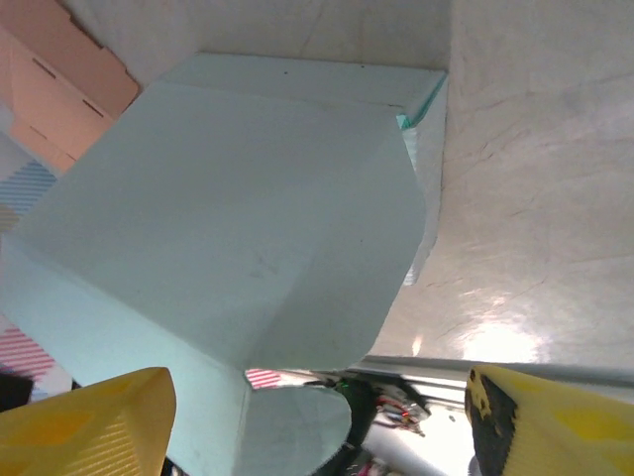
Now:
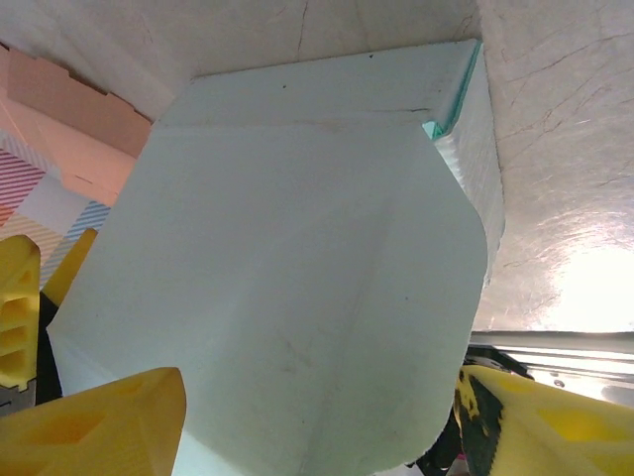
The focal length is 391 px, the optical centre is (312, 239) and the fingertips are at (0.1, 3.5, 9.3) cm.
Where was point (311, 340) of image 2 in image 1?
[280, 256]
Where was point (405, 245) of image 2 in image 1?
[367, 200]
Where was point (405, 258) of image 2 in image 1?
[366, 209]
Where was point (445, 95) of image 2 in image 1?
[416, 100]
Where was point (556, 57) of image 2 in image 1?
[496, 99]
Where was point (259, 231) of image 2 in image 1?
[245, 173]
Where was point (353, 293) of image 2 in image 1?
[321, 225]
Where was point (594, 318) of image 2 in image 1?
[494, 348]
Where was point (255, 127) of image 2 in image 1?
[254, 97]
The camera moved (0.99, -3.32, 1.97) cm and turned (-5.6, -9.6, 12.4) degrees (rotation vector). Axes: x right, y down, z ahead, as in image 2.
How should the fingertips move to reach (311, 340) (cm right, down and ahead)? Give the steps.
Same point in image 1: (280, 256)
Lens distortion: small
With the camera's turn undone = (280, 256) rotated by (5.6, 9.6, -12.4) degrees = (345, 217)
Disparity in y = 217 − 340 = -123 px
Pixels from centre = 217 − 239 = -22 px
Depth = (focal length × move down − pixels from centre × move ahead) ÷ disparity = (391 × (-3.32) − (-22) × 1.97) ÷ (-123) = (-1298.12 − (-43.34)) ÷ (-123) = -1254.78 ÷ (-123) = 10.2 cm
Right of the camera = (x − centre x) × depth ÷ focal length = (311 − 312) × 10.2 ÷ 391 = 0.0 cm
Down from the camera = (y − centre y) × depth ÷ focal length = (340 − 239) × 10.2 ÷ 391 = 2.6 cm
Offset = (right, down, depth) − fingertips = (0.0, 2.6, 10.2) − (0.1, 3.5, 9.3) = (-0.1, -0.9, 0.9) cm
Between the fingers? maybe
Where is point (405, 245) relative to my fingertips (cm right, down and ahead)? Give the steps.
Same point in image 1: (367, 200)
Lens distortion: small
With the camera's turn undone = (367, 200) rotated by (5.6, 9.6, -12.4) degrees = (422, 140)
Disparity in y = 140 − 245 = -105 px
Pixels from centre = 140 − 239 = -99 px
Depth = (focal length × move down − pixels from centre × move ahead) ÷ disparity = (391 × (-3.32) − (-99) × 1.97) ÷ (-105) = (-1298.12 − (-195.03)) ÷ (-105) = -1103.09 ÷ (-105) = 10.5 cm
Right of the camera = (x − centre x) × depth ÷ focal length = (405 − 312) × 10.5 ÷ 391 = 2.5 cm
Down from the camera = (y − centre y) × depth ÷ focal length = (245 − 239) × 10.5 ÷ 391 = 0.2 cm
Offset = (right, down, depth) − fingertips = (2.5, 0.2, 10.5) − (0.1, 3.5, 9.3) = (2.4, -3.3, 1.2) cm
Between the fingers? no
